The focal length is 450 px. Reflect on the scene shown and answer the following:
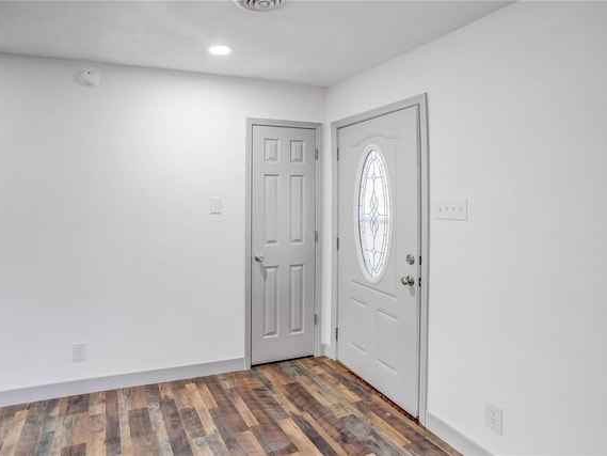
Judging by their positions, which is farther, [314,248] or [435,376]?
[314,248]

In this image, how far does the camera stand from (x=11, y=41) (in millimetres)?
2680

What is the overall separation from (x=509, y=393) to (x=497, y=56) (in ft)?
5.39

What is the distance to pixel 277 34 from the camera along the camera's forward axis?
100 inches

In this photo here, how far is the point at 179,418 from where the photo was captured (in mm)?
2817

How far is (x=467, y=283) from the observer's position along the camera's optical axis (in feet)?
7.81

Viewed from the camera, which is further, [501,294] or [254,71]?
[254,71]

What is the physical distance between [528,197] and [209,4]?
5.74 ft

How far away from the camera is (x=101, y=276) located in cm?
320

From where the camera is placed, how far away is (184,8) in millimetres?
2212

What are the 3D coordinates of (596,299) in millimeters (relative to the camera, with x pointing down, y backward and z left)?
(282, -1749, -1156)

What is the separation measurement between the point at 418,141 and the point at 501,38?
2.43 feet

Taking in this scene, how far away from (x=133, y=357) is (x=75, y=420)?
595 millimetres

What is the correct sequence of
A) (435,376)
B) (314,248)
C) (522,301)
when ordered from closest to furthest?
(522,301)
(435,376)
(314,248)

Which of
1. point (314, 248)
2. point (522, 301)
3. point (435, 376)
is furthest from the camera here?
point (314, 248)

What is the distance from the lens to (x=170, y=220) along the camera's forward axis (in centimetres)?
336

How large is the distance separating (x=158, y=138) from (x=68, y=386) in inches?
72.4

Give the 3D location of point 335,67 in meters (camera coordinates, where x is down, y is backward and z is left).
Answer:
(-1.14, -3.19, -0.23)

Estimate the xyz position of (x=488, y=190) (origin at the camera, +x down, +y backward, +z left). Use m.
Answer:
(-0.19, -2.24, -0.93)

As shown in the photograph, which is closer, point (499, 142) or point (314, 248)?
point (499, 142)

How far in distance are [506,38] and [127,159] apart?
8.28 feet

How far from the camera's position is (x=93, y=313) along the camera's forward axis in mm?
3185

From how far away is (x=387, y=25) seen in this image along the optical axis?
7.83 feet
